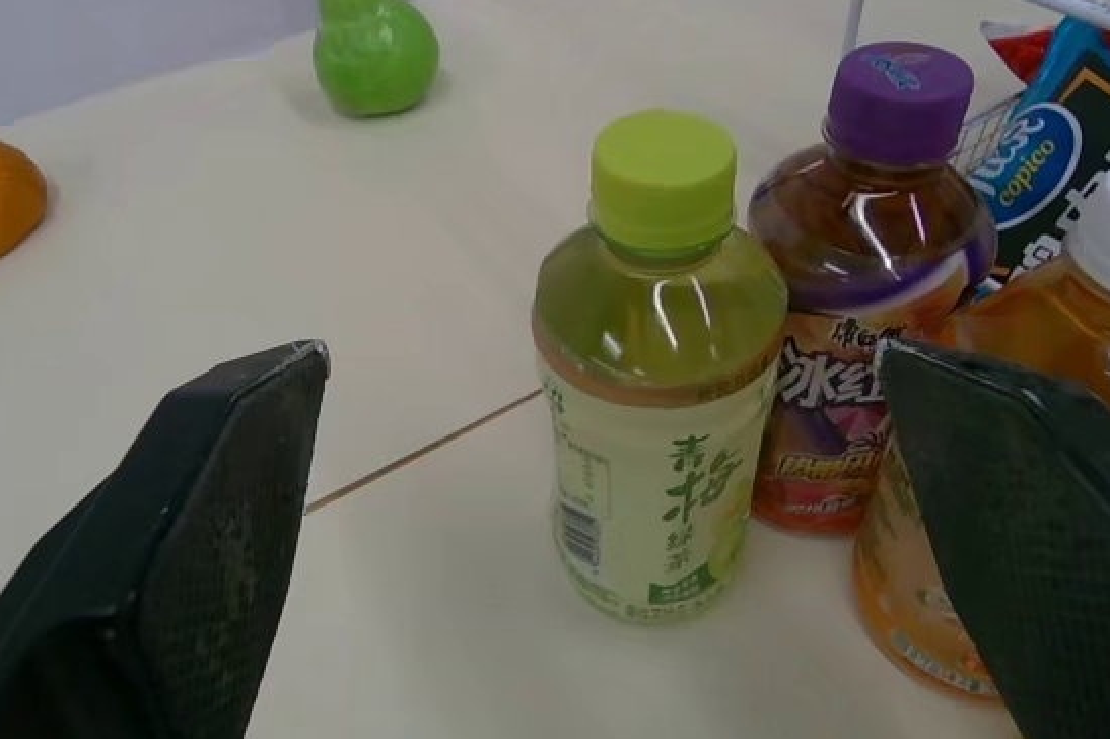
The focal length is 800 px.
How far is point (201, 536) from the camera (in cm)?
6.4
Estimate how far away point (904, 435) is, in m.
0.097
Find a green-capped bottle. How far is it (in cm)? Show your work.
Location: (658, 370)
Endpoints: (536, 349), (773, 384)
Size in the image = √((773 - 536)² + (384 - 349)²) = 240 px
Actual size ≈ 5.6 cm
Depth = focal length · actual size / size in the image = 800 · 5.6 / 240 = 18.7 cm
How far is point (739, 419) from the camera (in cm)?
18.6
